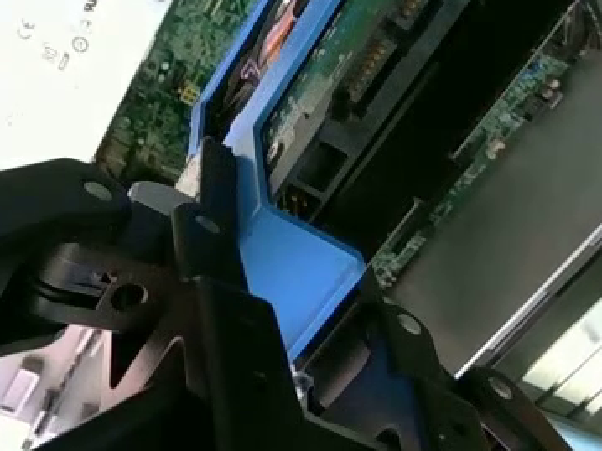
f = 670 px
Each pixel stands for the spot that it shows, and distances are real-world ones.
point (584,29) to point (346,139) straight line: 12.7 inches
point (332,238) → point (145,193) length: 1.4 inches
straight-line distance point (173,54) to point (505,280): 9.6 inches
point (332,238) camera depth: 5.1 inches
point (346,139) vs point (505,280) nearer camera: point (346,139)
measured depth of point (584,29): 15.8 inches
